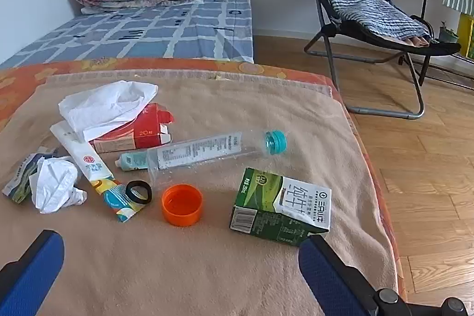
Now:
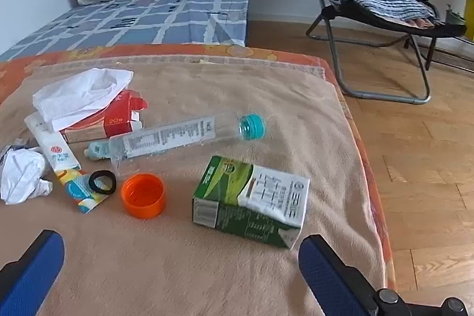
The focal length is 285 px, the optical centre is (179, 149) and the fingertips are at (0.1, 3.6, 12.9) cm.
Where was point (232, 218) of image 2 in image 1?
[267, 223]
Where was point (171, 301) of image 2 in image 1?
[215, 302]
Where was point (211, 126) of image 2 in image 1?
[237, 140]
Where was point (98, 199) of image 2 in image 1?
[136, 208]
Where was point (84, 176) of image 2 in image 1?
[119, 186]
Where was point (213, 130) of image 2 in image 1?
[239, 145]
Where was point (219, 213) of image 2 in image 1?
[256, 219]
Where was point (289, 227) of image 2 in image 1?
[318, 230]
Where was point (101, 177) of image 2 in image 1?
[135, 187]
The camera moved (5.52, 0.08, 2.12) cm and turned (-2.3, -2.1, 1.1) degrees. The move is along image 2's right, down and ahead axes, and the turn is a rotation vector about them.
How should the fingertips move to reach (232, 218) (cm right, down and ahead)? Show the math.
Same point in image 1: (267, 223)
Lens distortion: too large to triangulate
Depth by eye ≈ 26.4 cm
Right of the camera ≈ 5.1 cm
Down from the camera ≈ 6.6 cm
Offset = (right, down, depth) - fingertips = (5.1, 6.6, 26.4) - (0.1, 3.6, 12.9) = (5.0, 3.0, 13.5) cm
Would closing now pinch that exact spot? no
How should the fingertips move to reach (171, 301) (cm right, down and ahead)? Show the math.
Same point in image 1: (215, 302)
Lens distortion: too large to triangulate
Depth by eye ≈ 23.4 cm
Right of the camera ≈ -0.7 cm
Down from the camera ≈ 13.9 cm
Offset = (right, down, depth) - fingertips = (-0.7, 13.9, 23.4) - (0.1, 3.6, 12.9) = (-0.8, 10.3, 10.5) cm
Would closing now pinch that exact spot? no
